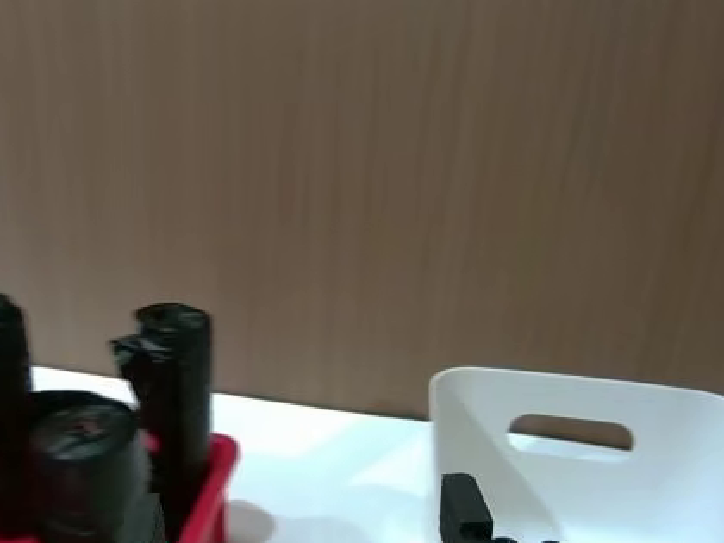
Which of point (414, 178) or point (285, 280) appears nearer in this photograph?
point (414, 178)

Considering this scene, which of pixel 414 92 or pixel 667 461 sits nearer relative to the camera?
pixel 667 461

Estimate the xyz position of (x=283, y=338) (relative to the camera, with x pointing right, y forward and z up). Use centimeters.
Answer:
(-6.9, 58.3, -5.8)

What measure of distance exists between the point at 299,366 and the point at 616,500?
0.873 ft

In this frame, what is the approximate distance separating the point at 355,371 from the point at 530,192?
205 mm

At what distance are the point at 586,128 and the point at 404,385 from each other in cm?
24.8

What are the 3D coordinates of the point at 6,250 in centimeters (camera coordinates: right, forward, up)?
(-32.2, 58.3, 1.9)

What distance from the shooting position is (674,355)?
546 mm

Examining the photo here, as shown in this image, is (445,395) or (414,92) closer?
(445,395)

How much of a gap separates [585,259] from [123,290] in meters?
0.382

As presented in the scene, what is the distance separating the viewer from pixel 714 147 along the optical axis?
0.489 meters

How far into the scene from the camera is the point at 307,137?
0.519 m

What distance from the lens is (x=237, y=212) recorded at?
21.53 inches

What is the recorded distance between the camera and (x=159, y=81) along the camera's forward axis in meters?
0.517

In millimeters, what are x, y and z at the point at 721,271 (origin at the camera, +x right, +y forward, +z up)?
(257, 519, -1)

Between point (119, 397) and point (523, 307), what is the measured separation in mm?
357

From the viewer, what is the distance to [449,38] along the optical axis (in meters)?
0.484

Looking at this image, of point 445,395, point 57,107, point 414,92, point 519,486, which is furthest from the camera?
point 57,107

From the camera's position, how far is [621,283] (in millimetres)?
531

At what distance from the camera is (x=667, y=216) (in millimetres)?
509

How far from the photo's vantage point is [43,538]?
27.3cm

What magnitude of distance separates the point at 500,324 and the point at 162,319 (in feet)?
0.941

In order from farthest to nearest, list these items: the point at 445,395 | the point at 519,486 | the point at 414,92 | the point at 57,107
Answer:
1. the point at 57,107
2. the point at 414,92
3. the point at 519,486
4. the point at 445,395
